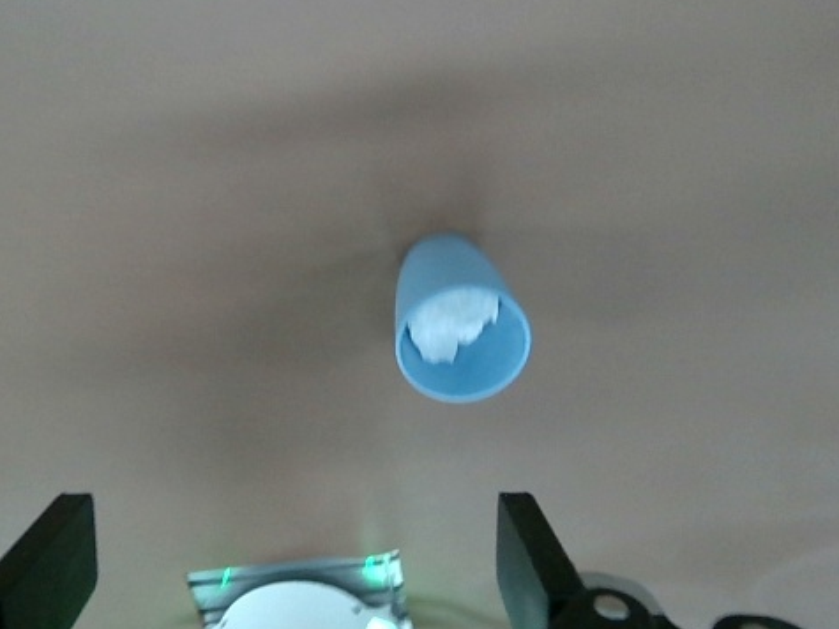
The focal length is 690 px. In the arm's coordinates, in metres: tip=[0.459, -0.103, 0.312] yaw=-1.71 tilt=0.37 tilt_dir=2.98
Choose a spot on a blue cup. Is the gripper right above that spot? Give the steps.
Blue cup: at (444, 264)
Spot straight below the gripper: (326, 131)
Offset right in the picture ≈ 0.073 m
Offset up in the picture ≈ -0.072 m
Picture right, in the arm's axes = (cos(yaw), sin(yaw)) = (cos(-1.71), sin(-1.71)) = (-0.139, -0.990)
Picture up, in the arm's axes = (-sin(yaw), cos(yaw)) = (0.990, -0.139)
Move = offset right · picture right + offset up · picture up = 0.073 · (-0.139, -0.990) + (-0.072) · (0.990, -0.139) = (-0.081, -0.062) m
Goal = tip + move = (0.459, -0.103) + (-0.081, -0.062) = (0.378, -0.165) m
Distance to move = √((-0.081)² + (-0.062)²) = 0.102 m
Lined up (within 0.02 m)? 0.102 ≥ 0.02, so no
